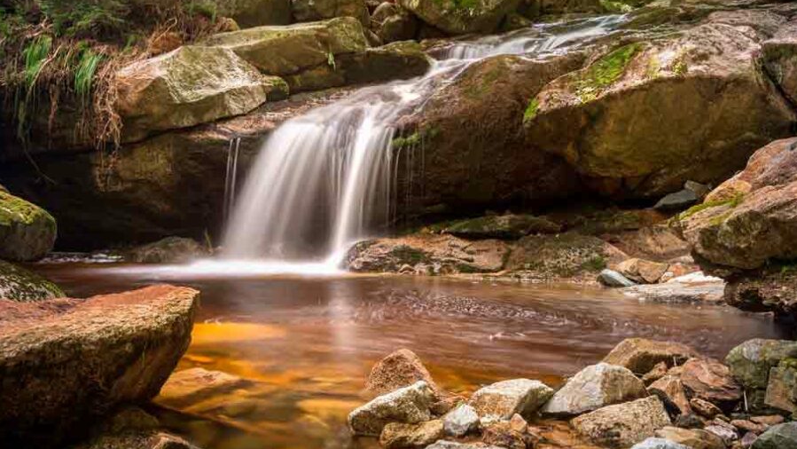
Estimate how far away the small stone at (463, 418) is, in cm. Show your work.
Edges: (443, 429), (477, 412)
True size ≈ 16.7 cm
Apparent size = √((477 - 443)² + (429 - 412)²) = 38 px
Focal length ≈ 600 px
Depth = focal length × true size / apparent size = 600 × 16.7 / 38 = 263.7 cm
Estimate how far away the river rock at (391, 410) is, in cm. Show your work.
Edges: (349, 427), (436, 395)
True size ≈ 42.9 cm
Apparent size = √((436 - 349)² + (427 - 395)²) = 93 px
Depth = focal length × true size / apparent size = 600 × 42.9 / 93 = 276.8 cm
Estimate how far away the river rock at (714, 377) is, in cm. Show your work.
Edges: (679, 373), (742, 390)
True size ≈ 33.1 cm
Apparent size = √((742 - 679)² + (390 - 373)²) = 65 px
Depth = focal length × true size / apparent size = 600 × 33.1 / 65 = 305.5 cm
